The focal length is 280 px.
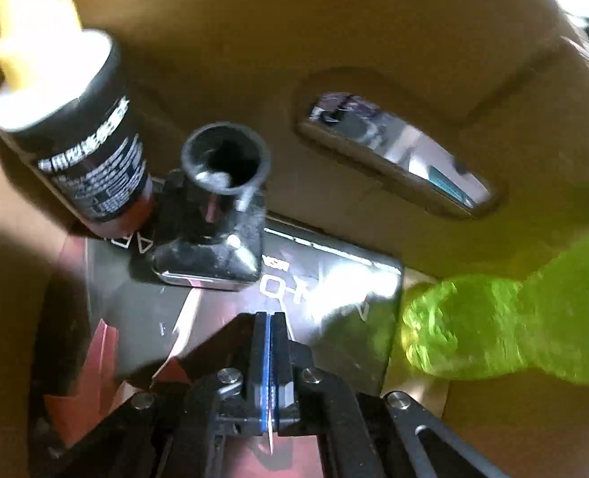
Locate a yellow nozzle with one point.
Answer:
[36,25]

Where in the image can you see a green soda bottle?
[518,322]

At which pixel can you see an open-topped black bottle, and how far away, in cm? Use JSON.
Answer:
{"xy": [215, 215], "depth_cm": 7.6}

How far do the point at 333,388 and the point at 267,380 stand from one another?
21 mm

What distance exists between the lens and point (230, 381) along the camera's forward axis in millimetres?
73

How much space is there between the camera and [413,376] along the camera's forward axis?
145 mm

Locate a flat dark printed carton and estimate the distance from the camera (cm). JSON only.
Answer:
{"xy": [317, 300], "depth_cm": 13.4}

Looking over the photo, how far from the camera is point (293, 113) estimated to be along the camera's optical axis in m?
0.08

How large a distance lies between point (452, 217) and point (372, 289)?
0.06m

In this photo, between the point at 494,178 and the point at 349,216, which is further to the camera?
the point at 349,216

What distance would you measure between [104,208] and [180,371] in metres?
0.08

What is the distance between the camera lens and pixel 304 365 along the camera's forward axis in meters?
0.09

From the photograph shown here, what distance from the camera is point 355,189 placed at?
0.364 ft

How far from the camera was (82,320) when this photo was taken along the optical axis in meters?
0.09

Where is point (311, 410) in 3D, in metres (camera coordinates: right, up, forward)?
(0.006, -0.050, 0.070)

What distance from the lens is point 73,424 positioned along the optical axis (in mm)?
75

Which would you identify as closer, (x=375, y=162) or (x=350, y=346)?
(x=375, y=162)

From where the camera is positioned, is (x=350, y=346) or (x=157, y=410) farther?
(x=350, y=346)

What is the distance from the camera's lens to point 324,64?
0.07m

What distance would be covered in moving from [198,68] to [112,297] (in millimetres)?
99

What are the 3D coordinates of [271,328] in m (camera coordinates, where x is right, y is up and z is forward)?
(-0.009, -0.036, 0.108)
